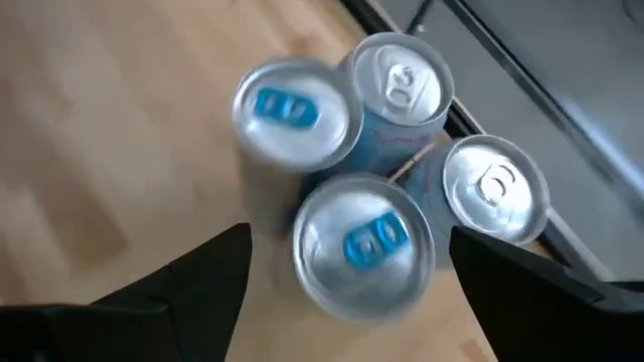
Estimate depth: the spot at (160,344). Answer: Estimated at 6 cm.
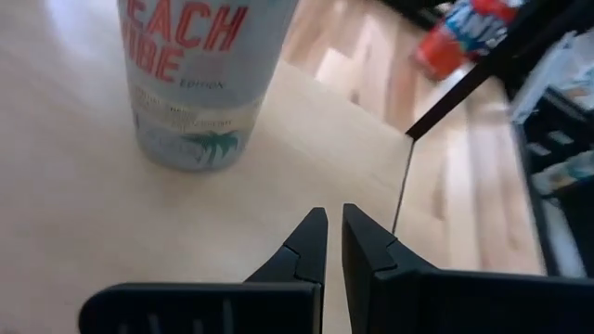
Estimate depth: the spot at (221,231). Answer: Estimated at 15 cm.
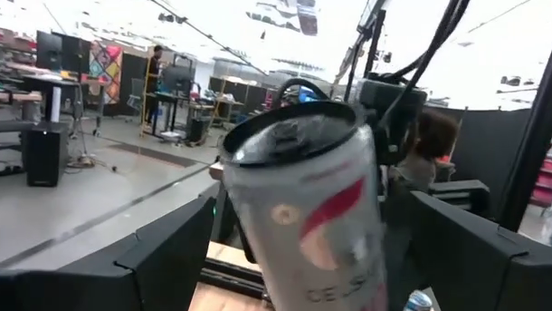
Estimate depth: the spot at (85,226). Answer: Estimated at 244 cm.
